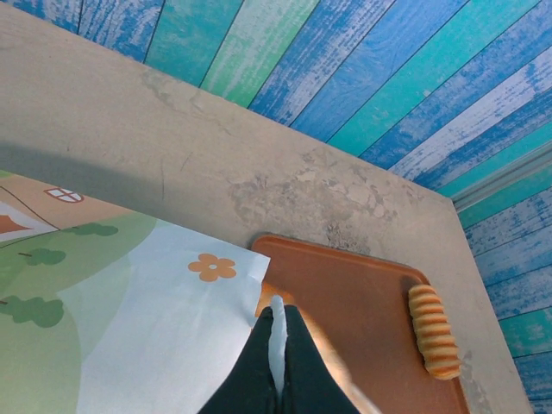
If a hook dragged the ridged golden roll horizontally until it lined up with the picture's centre, would it move right or left?
Answer:
Left
Taking x to grow rightward, would the offset dx = x_object - x_centre for the ridged golden roll be positive or negative?
Answer:
Positive
